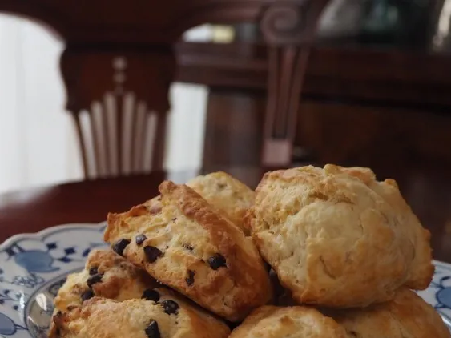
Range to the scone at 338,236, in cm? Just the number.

42.0

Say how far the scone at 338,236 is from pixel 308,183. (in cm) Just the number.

2.7

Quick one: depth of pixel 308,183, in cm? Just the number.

43.6

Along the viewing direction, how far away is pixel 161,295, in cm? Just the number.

43.5

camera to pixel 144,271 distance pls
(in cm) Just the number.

44.9

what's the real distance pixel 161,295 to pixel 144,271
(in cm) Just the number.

1.8

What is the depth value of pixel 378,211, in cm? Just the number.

42.9

